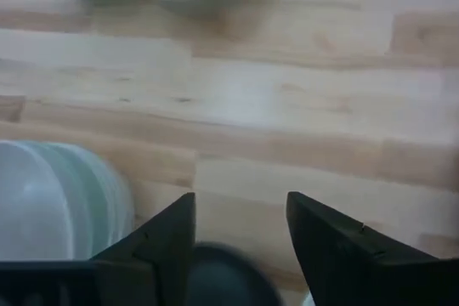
hand-cam up/down offset from the gripper's centerline to the white bowl at x=11, y=221: 98 mm down
the white bowl at x=11, y=221 left/right of gripper: left
remaining stroke from the fingertips to the white bowl at x=11, y=221: 128 mm
